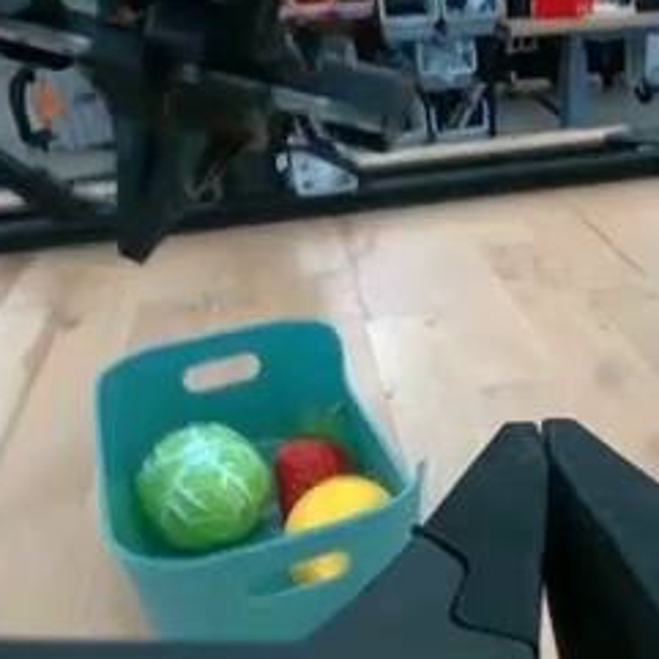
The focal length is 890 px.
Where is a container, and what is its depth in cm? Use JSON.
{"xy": [222, 597], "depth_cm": 26.7}
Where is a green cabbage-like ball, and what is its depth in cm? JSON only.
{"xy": [206, 488], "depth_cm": 32.9}
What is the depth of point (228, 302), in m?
0.571
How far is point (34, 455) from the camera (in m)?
0.421
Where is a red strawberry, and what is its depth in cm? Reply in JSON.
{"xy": [310, 460], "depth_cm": 35.6}
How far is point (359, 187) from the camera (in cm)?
72.6
